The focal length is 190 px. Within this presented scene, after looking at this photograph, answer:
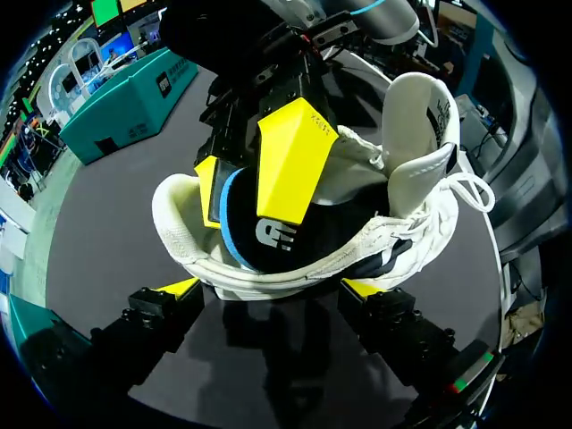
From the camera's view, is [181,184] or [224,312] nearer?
[181,184]

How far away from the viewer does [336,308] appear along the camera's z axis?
16.1 cm

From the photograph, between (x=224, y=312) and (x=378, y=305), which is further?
(x=224, y=312)

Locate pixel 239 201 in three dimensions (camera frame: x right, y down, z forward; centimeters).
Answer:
(-1.8, -0.5, 8.2)

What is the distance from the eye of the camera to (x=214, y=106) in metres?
0.127

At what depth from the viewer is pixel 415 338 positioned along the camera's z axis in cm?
4.3

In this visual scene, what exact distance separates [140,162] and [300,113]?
1.101 ft

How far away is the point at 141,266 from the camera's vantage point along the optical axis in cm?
18.3

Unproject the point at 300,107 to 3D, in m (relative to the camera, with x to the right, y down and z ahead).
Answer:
(0.008, -0.042, 0.066)

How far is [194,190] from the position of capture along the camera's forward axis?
0.099m

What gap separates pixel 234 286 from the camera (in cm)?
9.9

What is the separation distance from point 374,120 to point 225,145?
312 mm

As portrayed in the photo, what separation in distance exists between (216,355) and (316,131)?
0.202 meters

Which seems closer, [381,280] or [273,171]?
[273,171]

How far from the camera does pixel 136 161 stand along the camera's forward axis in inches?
10.64

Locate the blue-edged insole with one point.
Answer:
(260, 236)

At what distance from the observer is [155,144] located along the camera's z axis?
28.5cm

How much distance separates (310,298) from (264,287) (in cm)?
9.0
